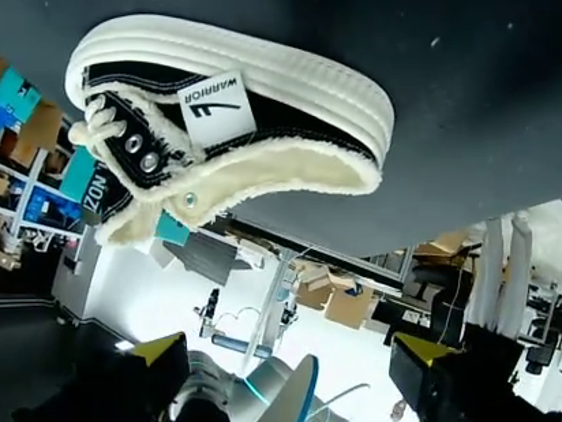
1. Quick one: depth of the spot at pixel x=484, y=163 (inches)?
6.1 in
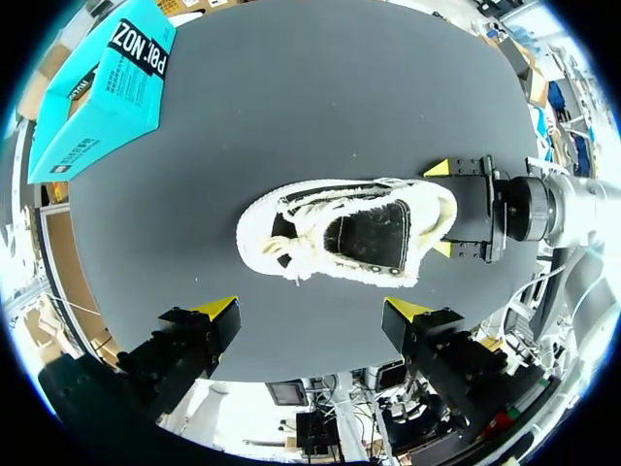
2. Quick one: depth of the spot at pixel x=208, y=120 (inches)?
8.6 in
